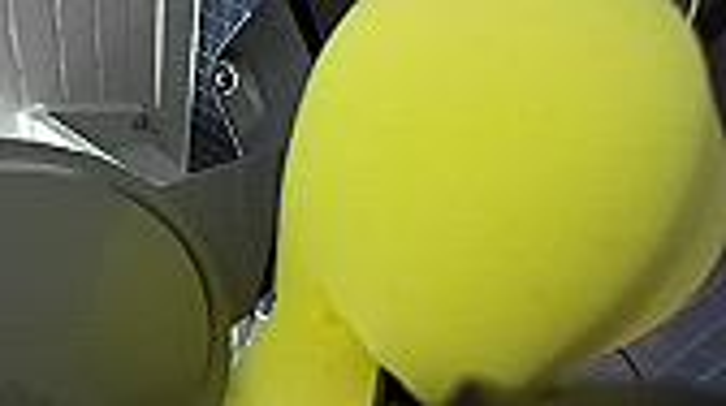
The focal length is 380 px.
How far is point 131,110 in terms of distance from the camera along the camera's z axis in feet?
3.316

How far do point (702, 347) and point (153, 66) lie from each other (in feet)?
4.447

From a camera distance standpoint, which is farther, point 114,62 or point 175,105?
point 175,105

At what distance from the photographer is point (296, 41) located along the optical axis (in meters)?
0.568

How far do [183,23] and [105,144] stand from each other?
385 millimetres

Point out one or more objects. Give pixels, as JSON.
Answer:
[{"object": "sponge", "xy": [486, 205]}]

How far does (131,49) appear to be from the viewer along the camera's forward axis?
939mm

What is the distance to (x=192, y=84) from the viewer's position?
1.138 m

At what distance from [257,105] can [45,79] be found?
0.541 m

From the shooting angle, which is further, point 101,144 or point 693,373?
point 101,144

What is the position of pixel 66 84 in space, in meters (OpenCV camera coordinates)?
(-0.654, -0.280, 0.858)

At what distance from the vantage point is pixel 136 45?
0.945 meters

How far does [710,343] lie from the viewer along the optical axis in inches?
25.32

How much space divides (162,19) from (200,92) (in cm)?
22.1

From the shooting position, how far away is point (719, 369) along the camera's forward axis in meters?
0.650

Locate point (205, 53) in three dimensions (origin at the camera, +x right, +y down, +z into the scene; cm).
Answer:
(-41.8, -43.3, 106.6)

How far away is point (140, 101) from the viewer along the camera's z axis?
3.396 ft

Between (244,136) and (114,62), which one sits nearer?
(244,136)
